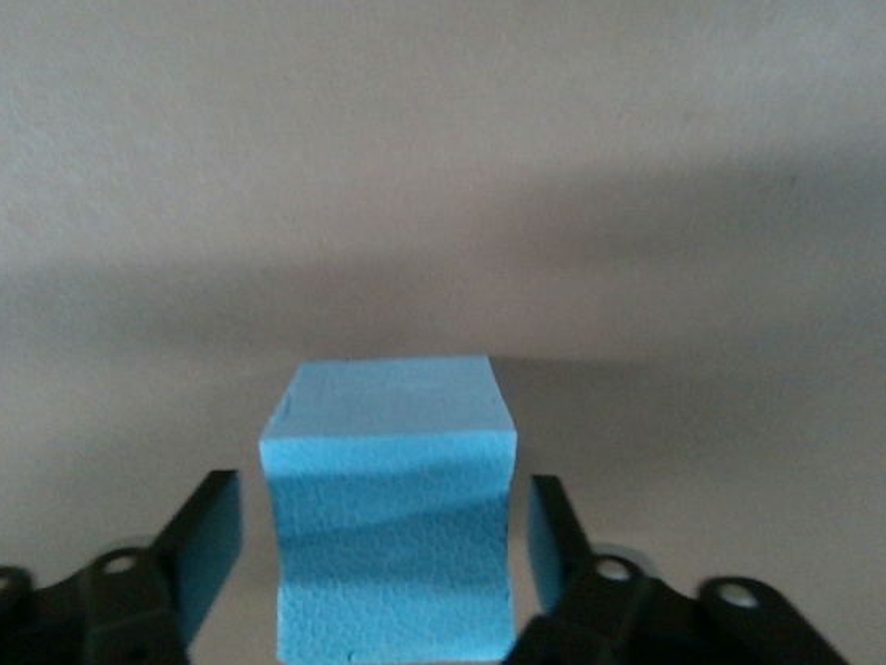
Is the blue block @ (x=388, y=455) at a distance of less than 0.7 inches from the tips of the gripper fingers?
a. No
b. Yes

a

